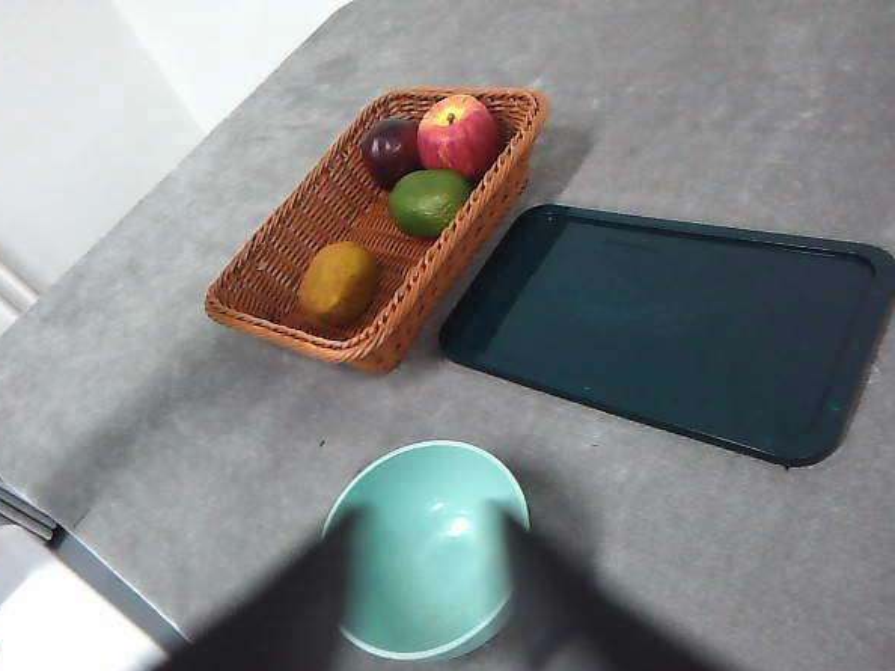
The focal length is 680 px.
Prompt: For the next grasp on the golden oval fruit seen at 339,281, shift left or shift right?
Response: Should be left.

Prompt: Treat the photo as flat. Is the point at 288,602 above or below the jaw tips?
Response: In the photo, the point at 288,602 is below the jaw tips.

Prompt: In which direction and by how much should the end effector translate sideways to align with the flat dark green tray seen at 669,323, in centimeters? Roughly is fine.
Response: 16 cm right or so.

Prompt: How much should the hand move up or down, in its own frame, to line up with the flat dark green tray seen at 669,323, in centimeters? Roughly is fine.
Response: Move 7 cm down.

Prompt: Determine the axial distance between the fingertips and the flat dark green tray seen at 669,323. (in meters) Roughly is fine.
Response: 0.32 m forward.

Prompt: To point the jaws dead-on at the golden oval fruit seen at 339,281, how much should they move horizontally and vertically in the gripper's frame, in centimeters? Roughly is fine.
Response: The gripper should go 7 cm left and 6 cm down.

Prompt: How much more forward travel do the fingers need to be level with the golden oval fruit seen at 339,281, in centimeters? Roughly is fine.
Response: 41 cm forward.

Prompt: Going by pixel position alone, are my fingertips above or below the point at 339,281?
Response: The fingertips appear below the point at 339,281 in the image.

